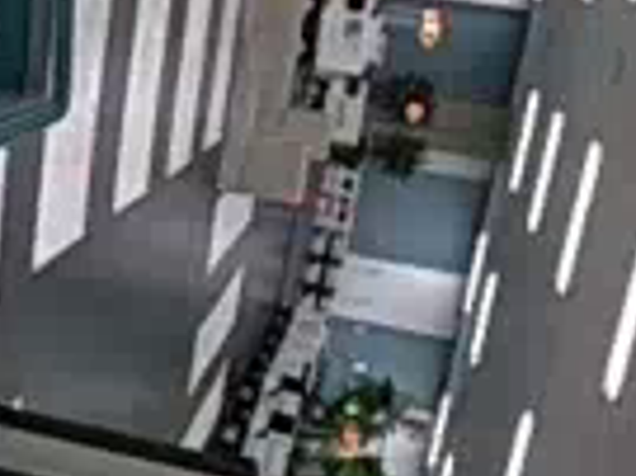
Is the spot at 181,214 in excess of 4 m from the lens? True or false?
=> True
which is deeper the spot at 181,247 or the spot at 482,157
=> spot at 482,157
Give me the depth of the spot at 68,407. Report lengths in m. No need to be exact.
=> 4.1
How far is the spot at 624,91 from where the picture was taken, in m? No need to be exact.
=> 8.3
